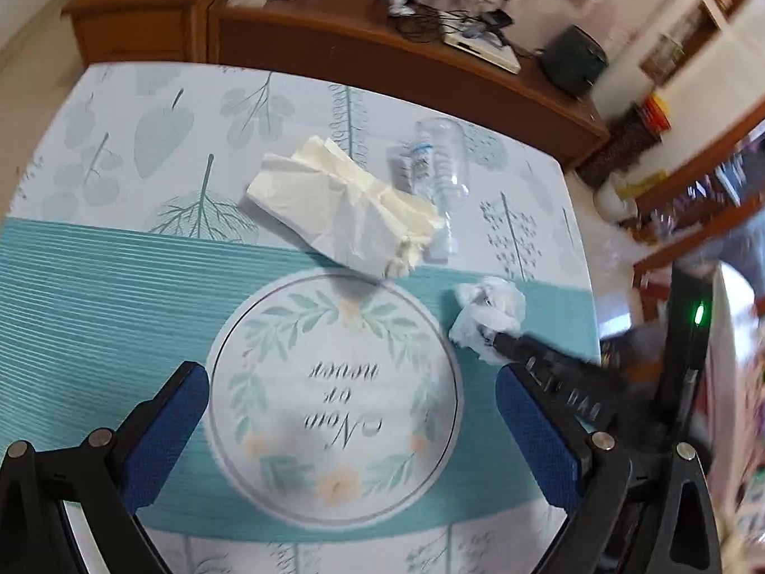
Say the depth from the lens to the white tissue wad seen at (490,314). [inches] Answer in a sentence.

The depth of the white tissue wad seen at (490,314) is 10.0 in.

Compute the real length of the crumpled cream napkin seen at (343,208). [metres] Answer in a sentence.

Lengthwise, the crumpled cream napkin seen at (343,208) comes in at around 0.139 m.

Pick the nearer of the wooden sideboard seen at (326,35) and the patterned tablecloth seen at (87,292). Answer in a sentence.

When the wooden sideboard seen at (326,35) and the patterned tablecloth seen at (87,292) are compared by distance to the camera, the closer is the patterned tablecloth.

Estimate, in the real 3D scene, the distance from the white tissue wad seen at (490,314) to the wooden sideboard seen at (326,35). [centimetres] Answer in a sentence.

The segment joining the white tissue wad seen at (490,314) and the wooden sideboard seen at (326,35) has a length of 104.8 cm.

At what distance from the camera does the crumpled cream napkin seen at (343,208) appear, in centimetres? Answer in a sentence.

Looking through the camera, the crumpled cream napkin seen at (343,208) is about 23.8 cm away.

